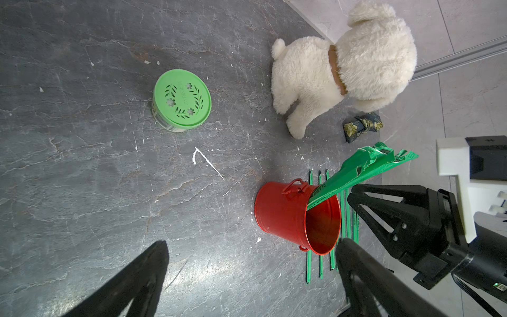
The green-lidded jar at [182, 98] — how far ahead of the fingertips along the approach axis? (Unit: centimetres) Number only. 15.6
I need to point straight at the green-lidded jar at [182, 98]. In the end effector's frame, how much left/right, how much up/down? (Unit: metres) left 0.085, then up 0.045
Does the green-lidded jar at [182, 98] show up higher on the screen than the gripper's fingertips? yes
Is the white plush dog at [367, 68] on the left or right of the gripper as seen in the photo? right
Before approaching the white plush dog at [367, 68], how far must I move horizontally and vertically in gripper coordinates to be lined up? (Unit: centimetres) right 17.4, then up 7.2
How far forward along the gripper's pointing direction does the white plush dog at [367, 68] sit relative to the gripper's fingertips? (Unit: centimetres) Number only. 23.1
